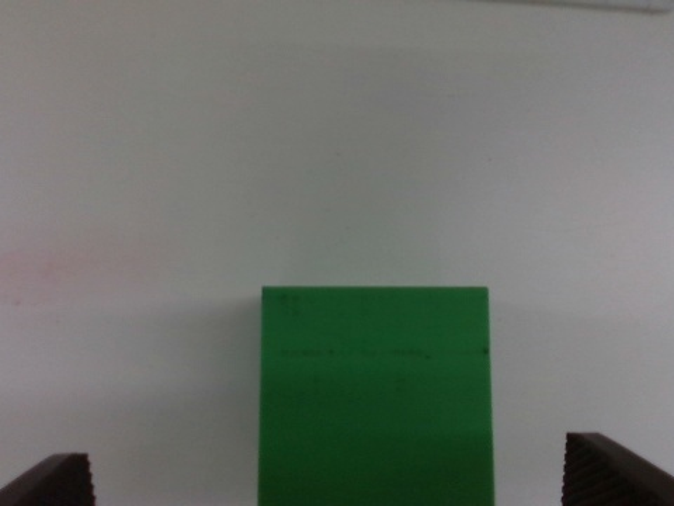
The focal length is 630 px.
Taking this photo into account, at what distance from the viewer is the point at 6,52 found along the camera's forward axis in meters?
0.18

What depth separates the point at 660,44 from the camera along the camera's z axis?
0.17 meters

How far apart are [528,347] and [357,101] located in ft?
0.27

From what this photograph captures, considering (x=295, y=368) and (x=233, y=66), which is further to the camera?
(x=233, y=66)

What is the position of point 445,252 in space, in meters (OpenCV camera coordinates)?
(0.030, 0.000, 0.173)

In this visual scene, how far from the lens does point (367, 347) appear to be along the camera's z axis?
0.14m

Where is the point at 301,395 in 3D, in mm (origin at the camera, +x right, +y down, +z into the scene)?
(-8, 31, 139)

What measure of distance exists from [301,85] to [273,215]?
0.04 m

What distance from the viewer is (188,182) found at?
0.18m

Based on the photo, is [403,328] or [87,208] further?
[87,208]

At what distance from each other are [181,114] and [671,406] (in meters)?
0.15

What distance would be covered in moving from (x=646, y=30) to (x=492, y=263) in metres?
0.08

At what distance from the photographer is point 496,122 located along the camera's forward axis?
0.569ft

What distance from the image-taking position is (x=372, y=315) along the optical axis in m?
0.14

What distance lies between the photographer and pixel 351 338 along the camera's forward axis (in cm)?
14.0

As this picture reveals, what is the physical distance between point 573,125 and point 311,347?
0.313 feet

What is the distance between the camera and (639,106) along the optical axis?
172 millimetres

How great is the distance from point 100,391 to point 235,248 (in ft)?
0.17

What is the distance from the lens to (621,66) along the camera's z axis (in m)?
0.17

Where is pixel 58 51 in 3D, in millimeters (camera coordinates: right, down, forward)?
(-76, -55, 177)

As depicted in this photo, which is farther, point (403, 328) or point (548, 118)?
point (548, 118)
